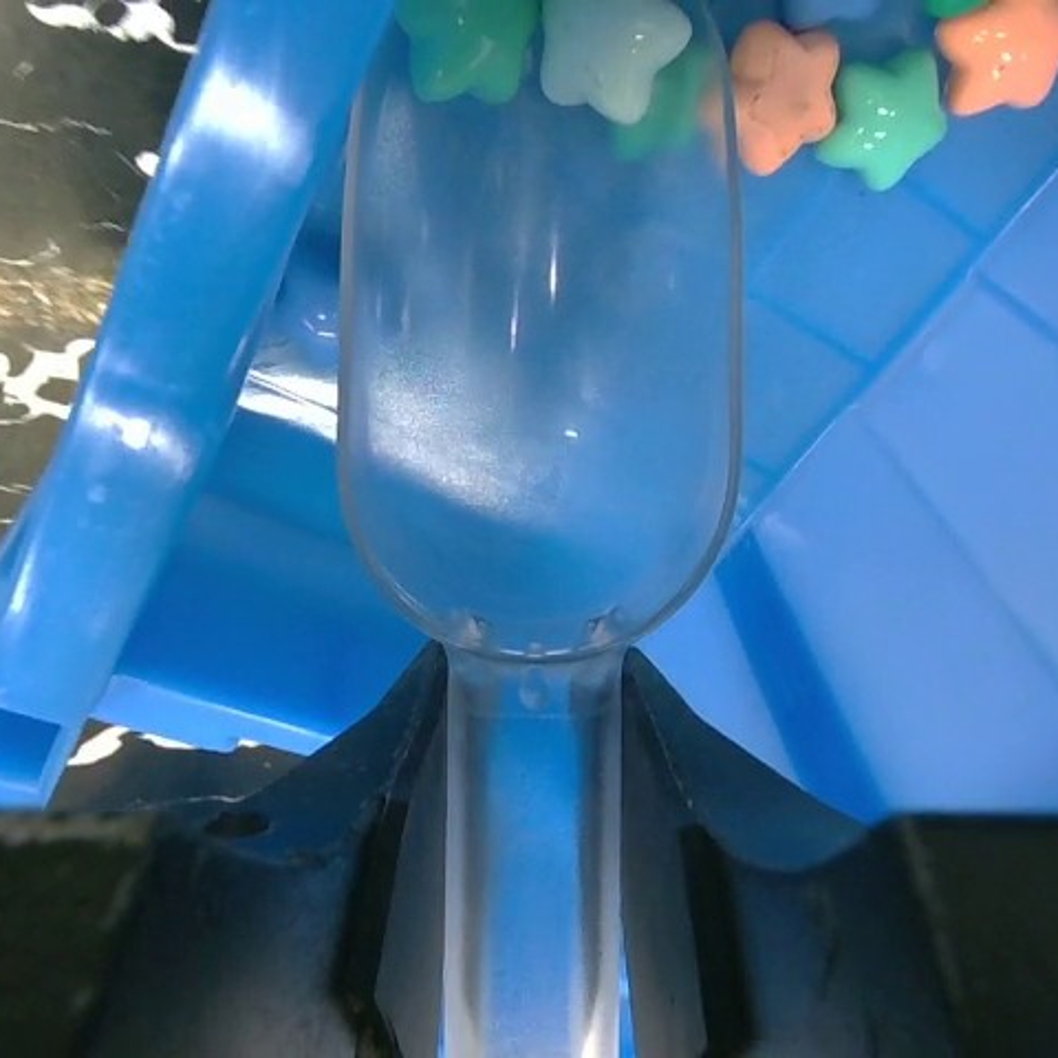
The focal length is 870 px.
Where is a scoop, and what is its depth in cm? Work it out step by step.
Location: (543, 254)
Edges: (349, 528), (726, 528)
Size in the image = 726 − 349 = 377 px
Real size ≈ 5.4 cm
Depth = focal length × real size ÷ size in the image = 870 × 5.4 ÷ 377 = 12.5 cm
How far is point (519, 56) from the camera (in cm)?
12.1
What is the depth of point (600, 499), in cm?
12.0
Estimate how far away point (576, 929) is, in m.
0.12
